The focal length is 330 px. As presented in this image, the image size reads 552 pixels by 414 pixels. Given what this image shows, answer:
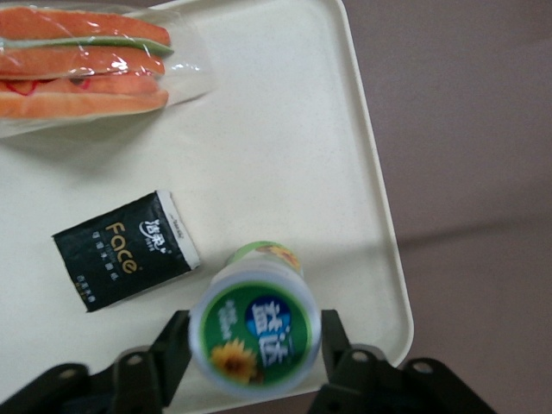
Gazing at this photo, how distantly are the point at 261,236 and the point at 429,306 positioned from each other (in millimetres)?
126

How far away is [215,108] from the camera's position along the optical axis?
222 millimetres

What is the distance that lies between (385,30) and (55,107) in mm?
198

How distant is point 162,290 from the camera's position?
0.231 m

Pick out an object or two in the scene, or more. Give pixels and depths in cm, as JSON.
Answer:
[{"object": "tray", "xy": [285, 154], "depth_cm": 22.3}, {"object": "green label", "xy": [255, 332], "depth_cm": 13.0}]

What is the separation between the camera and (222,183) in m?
0.225

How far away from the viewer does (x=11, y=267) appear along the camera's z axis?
23.3 cm

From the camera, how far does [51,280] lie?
0.763ft

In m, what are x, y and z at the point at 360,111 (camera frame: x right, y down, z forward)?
(0.054, -0.063, 0.219)

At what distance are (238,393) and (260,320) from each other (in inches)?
1.22

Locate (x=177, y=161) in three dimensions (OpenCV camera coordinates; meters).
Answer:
(-0.069, -0.031, 0.225)

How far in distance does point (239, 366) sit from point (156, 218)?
0.350ft

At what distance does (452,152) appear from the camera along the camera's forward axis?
0.727 feet

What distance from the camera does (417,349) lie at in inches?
9.07

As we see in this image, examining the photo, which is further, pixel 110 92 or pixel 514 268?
pixel 514 268

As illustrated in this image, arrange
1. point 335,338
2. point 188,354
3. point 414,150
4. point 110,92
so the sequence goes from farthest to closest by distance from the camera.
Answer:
point 414,150 → point 110,92 → point 188,354 → point 335,338

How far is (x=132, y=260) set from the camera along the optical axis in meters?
0.201

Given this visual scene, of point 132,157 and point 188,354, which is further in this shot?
point 132,157
